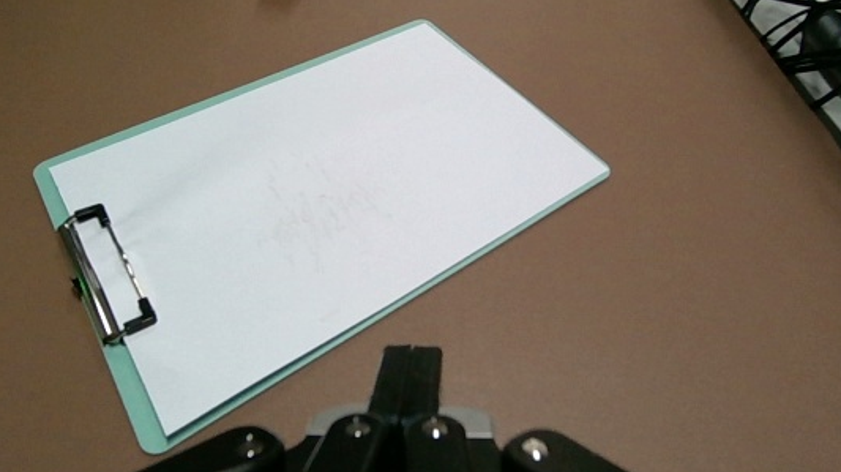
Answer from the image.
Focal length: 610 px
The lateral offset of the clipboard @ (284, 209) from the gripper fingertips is 92 mm to the left.
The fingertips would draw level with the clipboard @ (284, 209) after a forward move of 213 mm.
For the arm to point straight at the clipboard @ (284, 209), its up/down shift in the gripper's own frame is 7 mm up.
